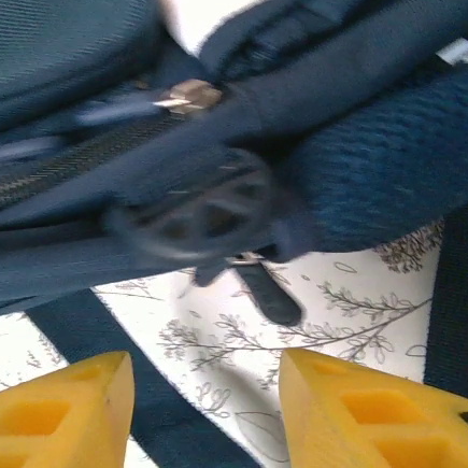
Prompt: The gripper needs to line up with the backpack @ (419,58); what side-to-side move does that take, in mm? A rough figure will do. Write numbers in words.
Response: Seventy-three millimetres to the right.

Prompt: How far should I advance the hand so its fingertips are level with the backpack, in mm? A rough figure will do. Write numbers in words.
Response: Seventy-eight millimetres.

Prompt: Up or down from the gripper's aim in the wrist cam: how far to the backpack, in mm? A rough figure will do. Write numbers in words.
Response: Fifty-eight millimetres up.

